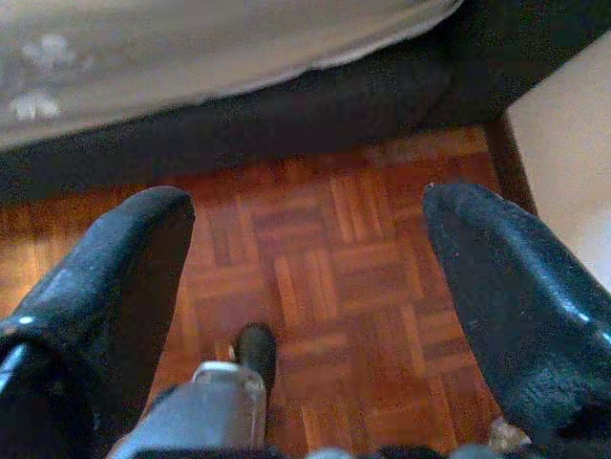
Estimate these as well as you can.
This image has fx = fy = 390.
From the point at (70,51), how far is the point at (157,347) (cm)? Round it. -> They're about 36 centimeters apart.
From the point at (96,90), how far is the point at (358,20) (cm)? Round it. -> They're about 27 centimeters apart.
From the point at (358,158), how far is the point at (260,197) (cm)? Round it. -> They're about 19 centimeters apart.
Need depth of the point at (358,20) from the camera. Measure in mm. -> The depth is 385 millimeters.
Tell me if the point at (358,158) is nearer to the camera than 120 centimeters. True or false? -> True
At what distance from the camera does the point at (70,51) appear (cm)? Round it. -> Estimated at 33 centimeters.
